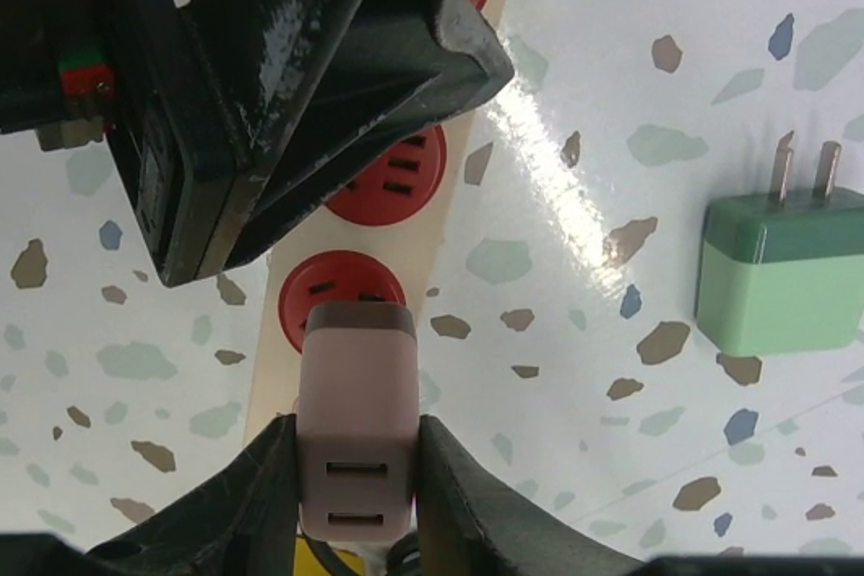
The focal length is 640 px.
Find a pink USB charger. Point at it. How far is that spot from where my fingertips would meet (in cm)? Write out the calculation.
Where the fingertips would meet: pixel (357, 430), depth ~ 14.9 cm
Pink USB charger: pixel (359, 369), depth ~ 13.5 cm
Forward = object depth - fingertip depth = 13.5 - 14.9 = -1.4 cm
Right of the fingertips ~ 0.1 cm
Down from the fingertips ~ -1.5 cm
Distance = sqrt(forward**2 + right**2 + down**2) = sqrt((-1.4)**2 + 0.1**2 + (-1.5)**2) = 2.1 cm
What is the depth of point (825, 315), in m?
0.186
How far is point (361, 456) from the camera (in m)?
0.129
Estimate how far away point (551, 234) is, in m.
0.203
